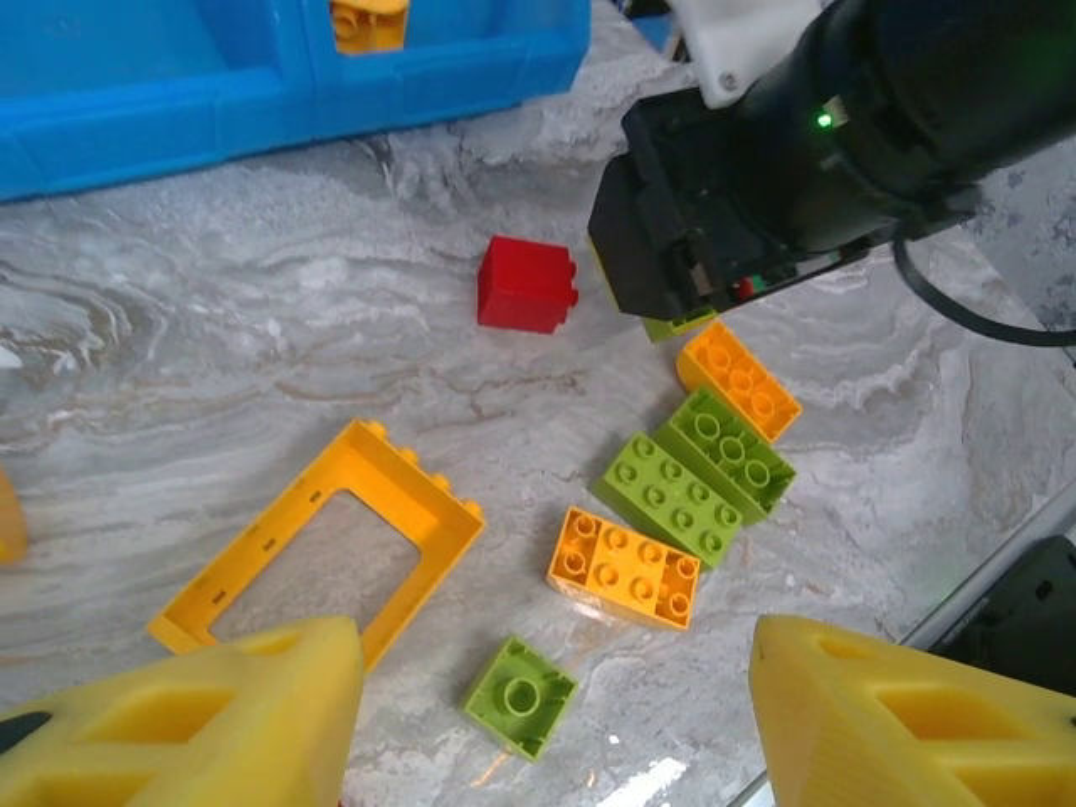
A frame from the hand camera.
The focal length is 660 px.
Operator: What is the true length of the orange six-stud brick, not its size in pixels? Give it in cm. Number only.
Robot: 6.1
Operator: I'm about to grab the orange six-stud brick. How wide is it? Give it in cm. Number only.
Robot: 3.5
Operator: What distance is the small green single-stud square from the camera at? Give it in cm. Number only.
Robot: 24.2
Operator: Compute the depth of the orange six-stud brick in camera coordinates. Give it in cm. Number only.
Robot: 27.4
